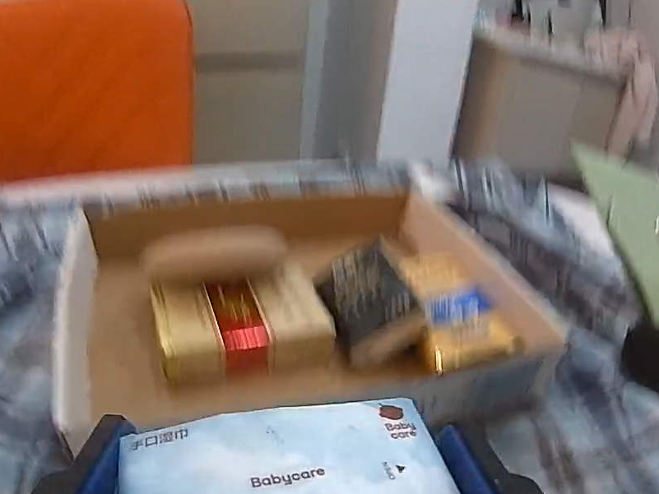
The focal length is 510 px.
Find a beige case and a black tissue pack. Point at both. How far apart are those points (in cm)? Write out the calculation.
Beige case: at (212, 253), depth ~ 26.4 cm
Black tissue pack: at (373, 302), depth ~ 27.0 cm
Difference in the image plane ~ 8.9 cm
Depth difference = 27.0 - 26.4 = 0.6 cm
Straight-line distance = sqrt(difference in the image plane**2 + depth difference**2) = sqrt(8.9**2 + 0.6**2) = 8.9 cm
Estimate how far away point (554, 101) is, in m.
1.343
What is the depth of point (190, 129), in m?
0.480
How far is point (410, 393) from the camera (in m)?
0.208
